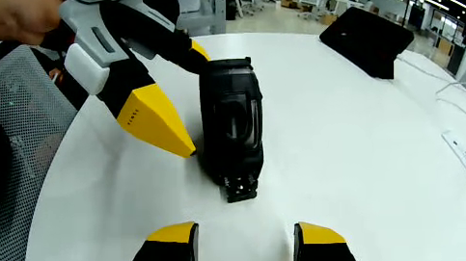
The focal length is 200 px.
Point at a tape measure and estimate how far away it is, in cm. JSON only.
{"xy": [230, 118], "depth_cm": 13.7}
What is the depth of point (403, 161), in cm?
19.2
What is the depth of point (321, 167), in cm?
18.9
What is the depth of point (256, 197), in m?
0.163
